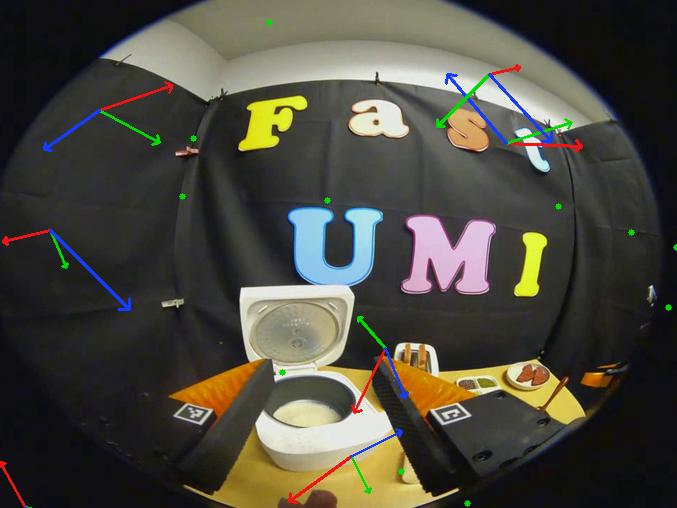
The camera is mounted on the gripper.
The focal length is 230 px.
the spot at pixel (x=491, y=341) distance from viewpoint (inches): 28.7
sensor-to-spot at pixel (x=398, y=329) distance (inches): 29.8
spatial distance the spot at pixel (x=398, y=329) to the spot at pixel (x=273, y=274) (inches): 20.1
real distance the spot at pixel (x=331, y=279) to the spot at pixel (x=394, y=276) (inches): 8.6
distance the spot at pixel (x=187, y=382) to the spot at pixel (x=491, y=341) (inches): 55.0
